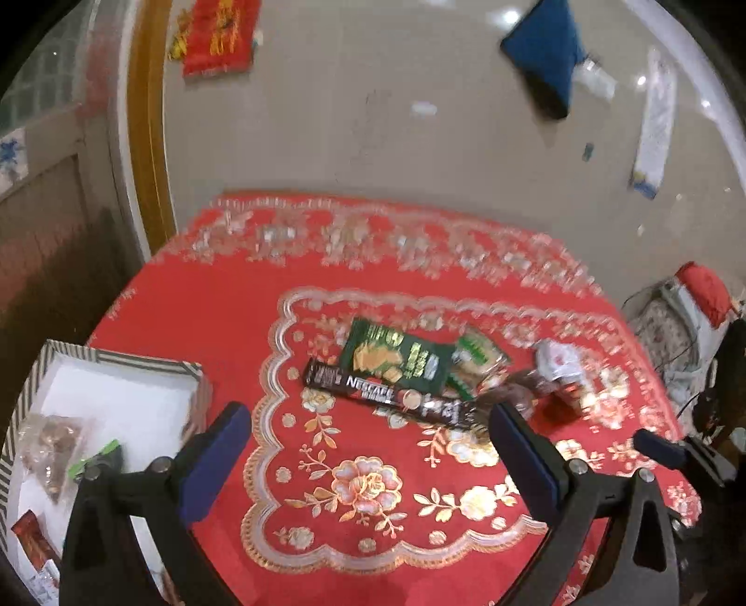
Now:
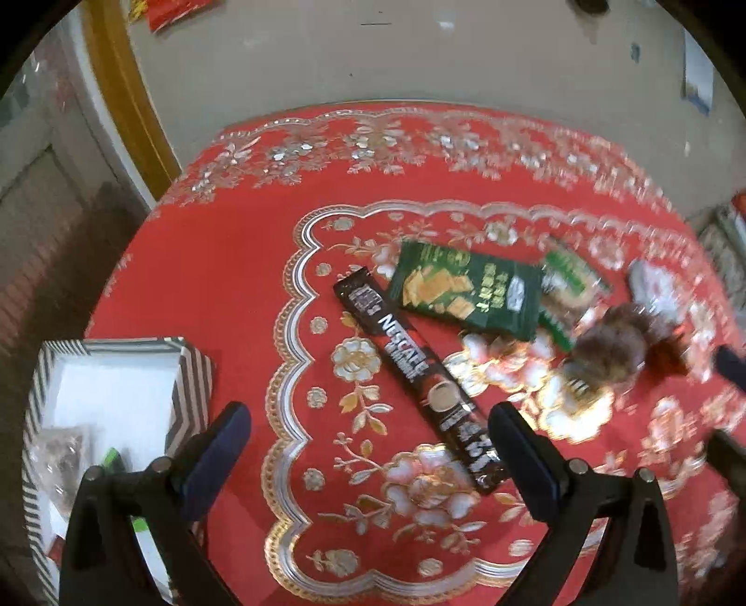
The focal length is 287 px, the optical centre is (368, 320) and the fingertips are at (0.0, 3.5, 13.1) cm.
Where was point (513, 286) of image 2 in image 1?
[430, 361]
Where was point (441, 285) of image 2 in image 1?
[380, 358]
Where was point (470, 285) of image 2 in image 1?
[400, 358]
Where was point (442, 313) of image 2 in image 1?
[379, 378]
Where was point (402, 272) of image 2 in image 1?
[353, 343]
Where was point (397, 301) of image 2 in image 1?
[348, 365]
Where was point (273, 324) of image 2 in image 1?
[259, 368]
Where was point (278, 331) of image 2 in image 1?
[262, 374]
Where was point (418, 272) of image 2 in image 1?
[365, 346]
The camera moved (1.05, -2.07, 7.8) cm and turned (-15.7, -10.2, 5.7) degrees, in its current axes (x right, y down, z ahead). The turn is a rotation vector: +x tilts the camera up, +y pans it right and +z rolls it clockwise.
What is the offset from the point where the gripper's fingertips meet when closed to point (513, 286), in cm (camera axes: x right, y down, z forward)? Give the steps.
Match in image 1: (430, 361)
Lens distortion: too large to triangulate
Estimated depth ≈ 15.6 cm
Right of the camera ≈ 8.7 cm
Down from the camera ≈ -2.1 cm
From the fingertips = (right, down, depth) - fingertips = (8.7, -2.1, 15.6) - (0.0, 3.5, 13.1) = (8.7, -5.6, 2.5) cm
Is that point where the fingertips would close? no
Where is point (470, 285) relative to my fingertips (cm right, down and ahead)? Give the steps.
Match in image 1: (400, 358)
Lens distortion: too large to triangulate
Estimated depth ≈ 16.2 cm
Right of the camera ≈ 6.0 cm
Down from the camera ≈ -2.1 cm
From the fingertips = (right, down, depth) - fingertips = (6.0, -2.1, 16.2) - (0.0, 3.5, 13.1) = (6.0, -5.6, 3.1) cm
Is that point where the fingertips would close? no
